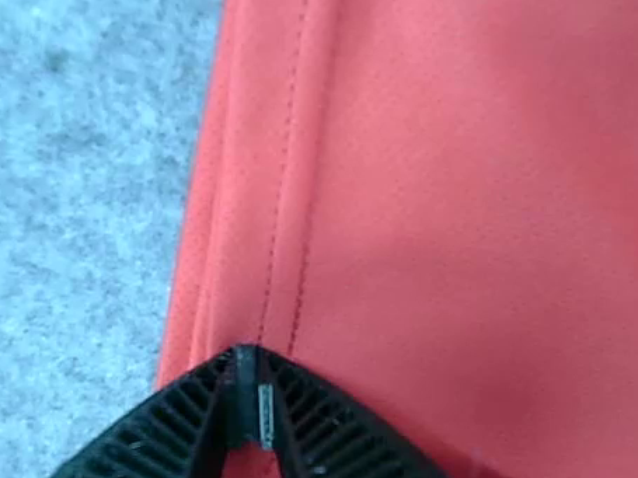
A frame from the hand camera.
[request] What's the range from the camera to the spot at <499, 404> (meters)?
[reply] About 0.127 m.
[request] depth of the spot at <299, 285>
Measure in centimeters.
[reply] About 11.8 cm.
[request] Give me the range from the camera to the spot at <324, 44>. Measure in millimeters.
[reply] About 110 mm.
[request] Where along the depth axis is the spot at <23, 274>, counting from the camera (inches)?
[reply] About 4.5 in.
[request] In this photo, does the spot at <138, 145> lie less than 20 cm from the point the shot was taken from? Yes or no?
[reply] Yes.
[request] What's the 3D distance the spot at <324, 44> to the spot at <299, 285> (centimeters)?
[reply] About 4.3 cm.
